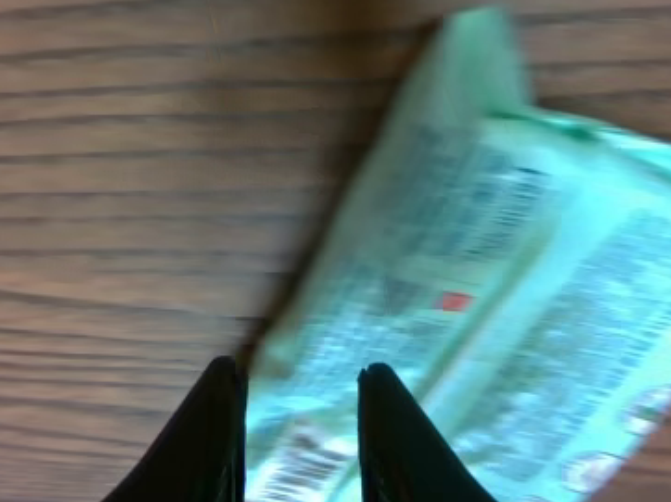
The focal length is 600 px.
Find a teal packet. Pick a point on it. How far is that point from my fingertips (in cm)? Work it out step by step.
Where the fingertips would meet: pixel (317, 391), depth ≈ 9.5 cm
Teal packet: pixel (549, 263), depth ≈ 9.8 cm
Ahead = object depth − fingertip depth = 9.8 − 9.5 = 0.3 cm
Right of the fingertips ≈ 3.8 cm
Down from the fingertips ≈ -2.0 cm
Straight-line distance = √(ahead² + right² + down²) = √(0.3² + 3.8² + (-2.0)²) = 4.3 cm
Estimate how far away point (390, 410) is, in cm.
7.5
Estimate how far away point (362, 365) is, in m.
0.115
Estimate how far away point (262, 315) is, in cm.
13.9
